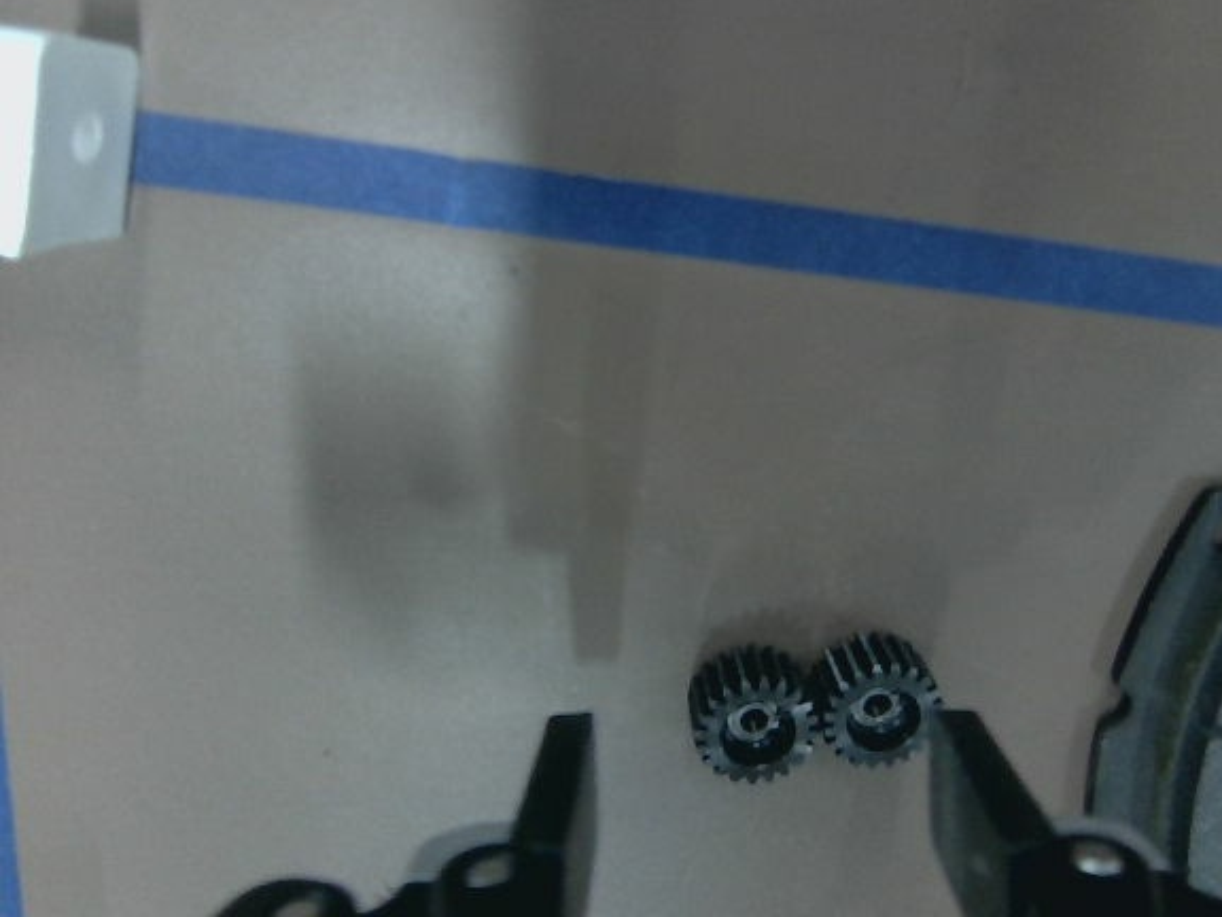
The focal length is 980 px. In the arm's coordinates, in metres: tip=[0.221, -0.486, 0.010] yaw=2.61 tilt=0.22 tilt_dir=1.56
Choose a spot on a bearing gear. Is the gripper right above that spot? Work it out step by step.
Bearing gear: at (747, 695)
Where the gripper would land: (748, 722)
Offset right in the picture ≈ 0.000 m
Offset up in the picture ≈ 0.007 m
Picture right, in the arm's axes = (cos(yaw), sin(yaw)) = (cos(2.61), sin(2.61)) = (-0.862, 0.507)
Picture up, in the arm's axes = (-sin(yaw), cos(yaw)) = (-0.507, -0.862)
Move = offset right × picture right + offset up × picture up = 0.000 × (-0.862, 0.507) + 0.007 × (-0.507, -0.862) = (-0.004, -0.006) m
Target = tip + move = (0.221, -0.486) + (-0.004, -0.006) = (0.217, -0.492) m
Length of the move = √((-0.004)² + (-0.006)²) = 0.007 m
Lined up (within 0.02 m)? 0.007 < 0.02, so yes
